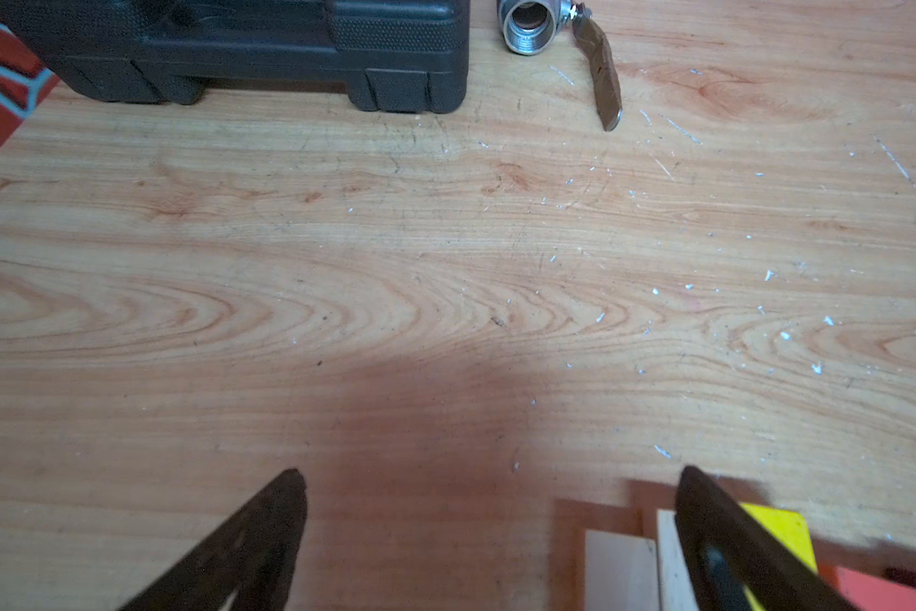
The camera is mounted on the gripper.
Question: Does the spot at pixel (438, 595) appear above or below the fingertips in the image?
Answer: The spot at pixel (438, 595) appears below the fingertips in the image.

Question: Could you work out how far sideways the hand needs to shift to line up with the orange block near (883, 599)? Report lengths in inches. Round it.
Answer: 5 inches right, approximately.

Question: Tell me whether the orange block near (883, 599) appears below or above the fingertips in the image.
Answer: In the image, the orange block near (883, 599) is below the fingertips.

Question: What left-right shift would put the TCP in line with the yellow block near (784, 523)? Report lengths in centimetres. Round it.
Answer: Looks like 10 centimetres right.

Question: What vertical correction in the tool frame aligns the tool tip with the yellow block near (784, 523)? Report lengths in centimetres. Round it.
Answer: The gripper should go 4 centimetres down.

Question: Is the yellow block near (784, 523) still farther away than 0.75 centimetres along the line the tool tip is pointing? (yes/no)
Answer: Yes

